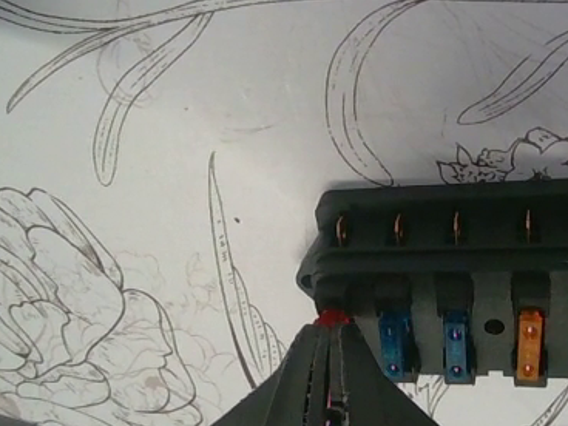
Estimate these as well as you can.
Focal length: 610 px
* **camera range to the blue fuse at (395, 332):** 15.1cm
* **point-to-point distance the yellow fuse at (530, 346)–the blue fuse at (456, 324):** 1.8cm
